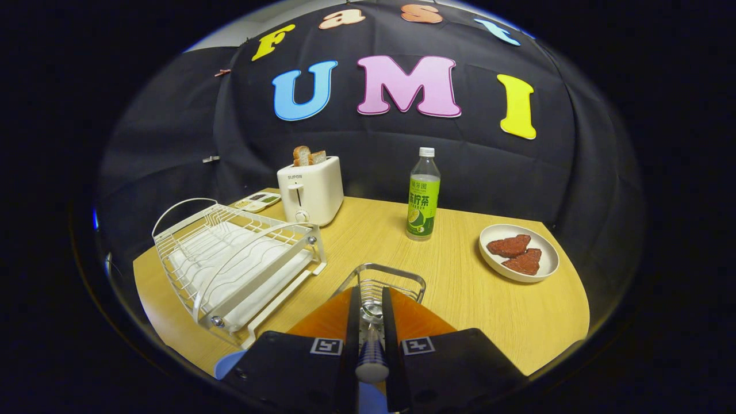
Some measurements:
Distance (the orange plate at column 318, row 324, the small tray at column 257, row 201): 0.63 m
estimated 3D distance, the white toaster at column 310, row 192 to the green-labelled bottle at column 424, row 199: 0.24 m
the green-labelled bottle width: 0.06 m
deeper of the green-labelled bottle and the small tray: the small tray
